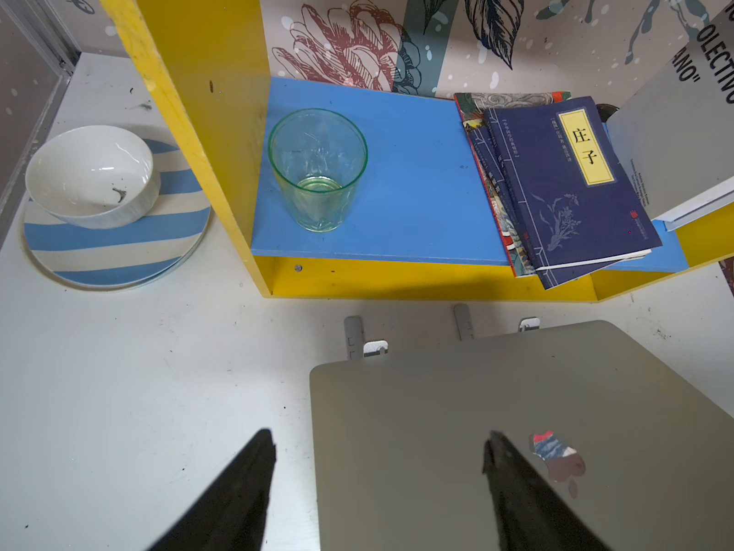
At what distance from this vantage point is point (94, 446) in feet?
1.125

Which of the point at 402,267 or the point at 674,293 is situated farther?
the point at 674,293

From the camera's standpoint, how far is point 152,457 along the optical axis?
1.136ft

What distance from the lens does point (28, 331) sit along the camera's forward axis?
1.212 feet

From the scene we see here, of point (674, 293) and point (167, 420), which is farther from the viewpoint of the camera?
point (674, 293)

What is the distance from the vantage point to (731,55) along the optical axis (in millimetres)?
270

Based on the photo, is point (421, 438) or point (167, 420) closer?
point (421, 438)

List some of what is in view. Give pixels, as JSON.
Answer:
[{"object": "green glass", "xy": [317, 166]}]

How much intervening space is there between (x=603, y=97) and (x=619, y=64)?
69mm

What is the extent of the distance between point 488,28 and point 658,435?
60.0 centimetres

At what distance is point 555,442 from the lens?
209 millimetres

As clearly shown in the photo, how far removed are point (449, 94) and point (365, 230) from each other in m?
0.473

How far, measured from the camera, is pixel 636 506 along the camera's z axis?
0.585 feet

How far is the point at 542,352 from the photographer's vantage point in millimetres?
273

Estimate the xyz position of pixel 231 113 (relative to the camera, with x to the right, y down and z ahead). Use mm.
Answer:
(-91, -103, 212)

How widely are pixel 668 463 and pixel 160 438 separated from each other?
45.4 centimetres

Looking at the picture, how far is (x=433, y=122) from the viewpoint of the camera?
0.364 metres

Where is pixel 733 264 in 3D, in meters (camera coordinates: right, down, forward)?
(0.731, -0.020, 0.576)
